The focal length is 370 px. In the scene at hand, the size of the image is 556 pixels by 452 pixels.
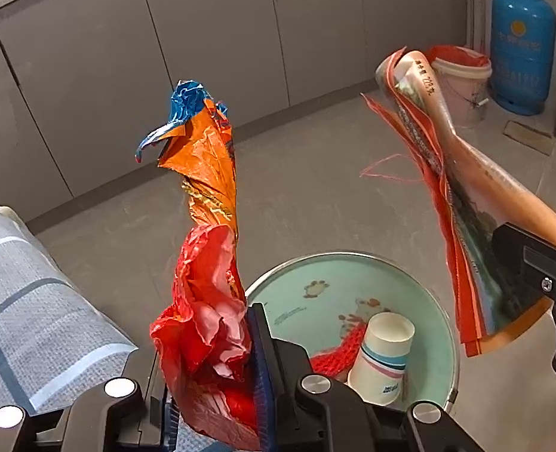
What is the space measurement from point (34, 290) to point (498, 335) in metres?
0.326

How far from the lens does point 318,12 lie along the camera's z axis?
1.142 meters

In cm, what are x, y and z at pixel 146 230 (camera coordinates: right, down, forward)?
(-38.5, 1.4, 103.4)

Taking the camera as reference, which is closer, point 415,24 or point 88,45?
point 88,45

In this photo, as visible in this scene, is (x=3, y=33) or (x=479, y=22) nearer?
(x=3, y=33)

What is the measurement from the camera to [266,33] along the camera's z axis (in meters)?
1.096

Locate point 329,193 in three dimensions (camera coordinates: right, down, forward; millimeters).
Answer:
(152, -95, 1074)

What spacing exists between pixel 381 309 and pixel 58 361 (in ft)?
1.092

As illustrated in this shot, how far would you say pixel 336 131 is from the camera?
4.296 ft

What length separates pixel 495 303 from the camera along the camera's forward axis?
0.467 feet

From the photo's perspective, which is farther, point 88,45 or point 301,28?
point 301,28

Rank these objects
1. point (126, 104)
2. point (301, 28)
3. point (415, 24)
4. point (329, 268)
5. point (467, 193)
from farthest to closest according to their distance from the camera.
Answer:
point (415, 24)
point (301, 28)
point (126, 104)
point (329, 268)
point (467, 193)

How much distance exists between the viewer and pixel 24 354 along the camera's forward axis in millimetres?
208

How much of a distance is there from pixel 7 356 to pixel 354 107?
4.737 ft

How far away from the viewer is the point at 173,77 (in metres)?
1.021

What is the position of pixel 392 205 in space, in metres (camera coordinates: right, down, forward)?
(0.325, -0.056, 1.010)

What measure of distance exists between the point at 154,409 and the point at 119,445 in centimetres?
1.3

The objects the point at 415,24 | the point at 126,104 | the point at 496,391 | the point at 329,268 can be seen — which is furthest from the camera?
the point at 415,24

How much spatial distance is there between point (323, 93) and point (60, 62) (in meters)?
0.950

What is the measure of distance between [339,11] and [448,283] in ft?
3.277

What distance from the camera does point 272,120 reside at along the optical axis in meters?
1.313

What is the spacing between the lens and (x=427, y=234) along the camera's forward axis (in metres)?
0.918

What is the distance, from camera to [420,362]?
35.7cm
